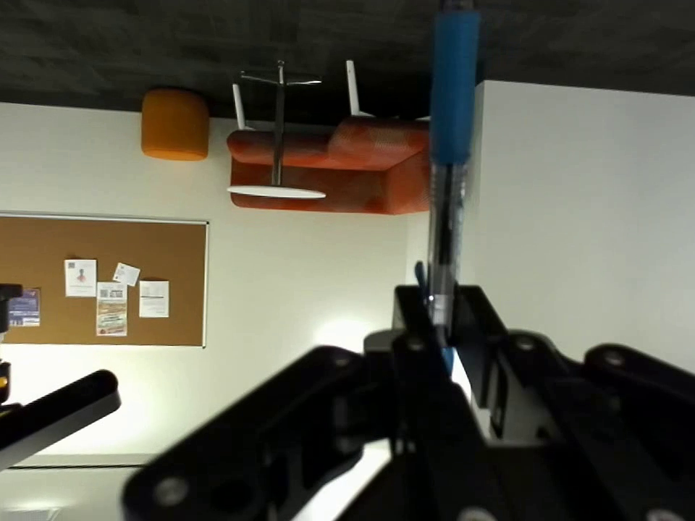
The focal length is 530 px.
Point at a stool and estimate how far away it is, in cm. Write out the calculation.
Position in the image: (175, 125)
Edges: (141, 123), (209, 125)
Size in pixels = √((209 - 141)² + (125 - 123)²) = 68 px
Physical size ≈ 54.5 cm
Depth = focal length · physical size / size in pixels = 530 · 54.5 / 68 = 424.8 cm
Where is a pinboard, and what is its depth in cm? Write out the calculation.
Position in the image: (40, 250)
Edges: (80, 344), (84, 216)
Size in pixels = √((84 - 80)² + (344 - 216)²) = 128 px
Physical size ≈ 119.4 cm
Depth = focal length · physical size / size in pixels = 530 · 119.4 / 128 = 494.4 cm
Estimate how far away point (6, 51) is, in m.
3.238
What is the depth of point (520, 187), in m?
3.630
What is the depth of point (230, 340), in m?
5.075
